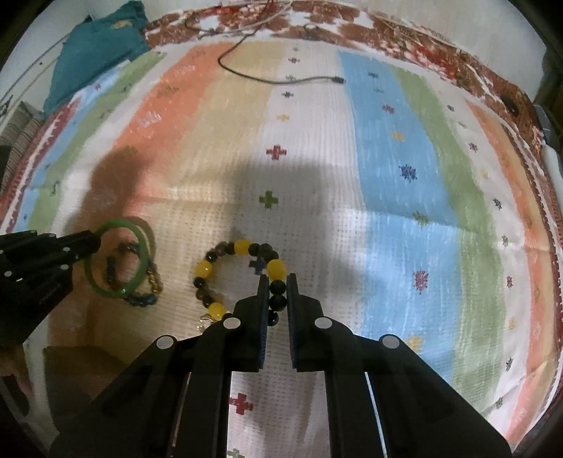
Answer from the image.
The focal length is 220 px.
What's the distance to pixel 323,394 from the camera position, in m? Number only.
0.127
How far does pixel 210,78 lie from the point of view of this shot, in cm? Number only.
26.7
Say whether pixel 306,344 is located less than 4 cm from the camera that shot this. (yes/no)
no
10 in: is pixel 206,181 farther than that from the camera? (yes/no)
no
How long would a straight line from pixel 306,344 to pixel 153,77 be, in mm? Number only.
472
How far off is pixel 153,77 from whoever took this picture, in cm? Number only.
28.2
